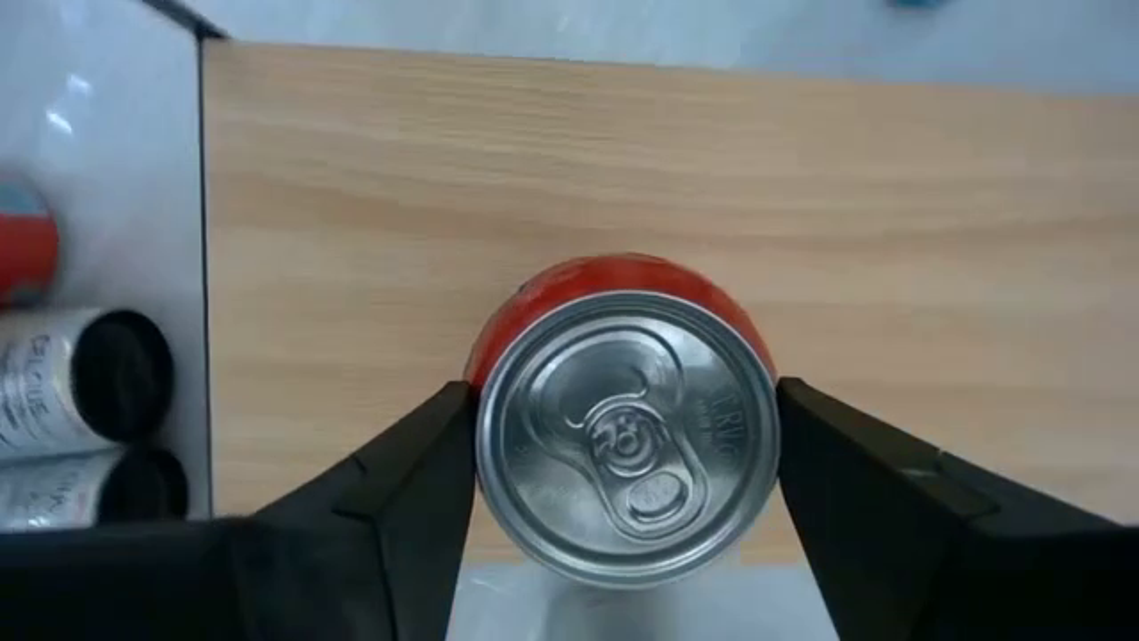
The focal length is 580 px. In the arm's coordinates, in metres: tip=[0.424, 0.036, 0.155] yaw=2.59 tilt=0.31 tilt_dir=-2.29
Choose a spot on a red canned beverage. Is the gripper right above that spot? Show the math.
Red canned beverage: pixel (627, 437)
Going straight down, the gripper lands at: (625, 419)
Error right in the image ~ -0.001 m
Error up in the image ~ -0.001 m
Image right, in the arm's axes = (cos(yaw), sin(yaw)) = (cos(2.59), sin(2.59)) = (-0.852, 0.524)
Image up, in the arm's axes = (-sin(yaw), cos(yaw)) = (-0.524, -0.852)
Move = error right * image right + error up * image up = -0.001 * (-0.852, 0.524) + (-0.001) * (-0.524, -0.852) = (0.001, 0.000) m
New position = tip + move = (0.424, 0.036) + (0.001, 0.000) = (0.425, 0.036) m
Length of the move = sqrt(0.001**2 + 0.000**2) = 0.001 m
Lined up (within 0.02 m)? 0.001 < 0.02, so yes
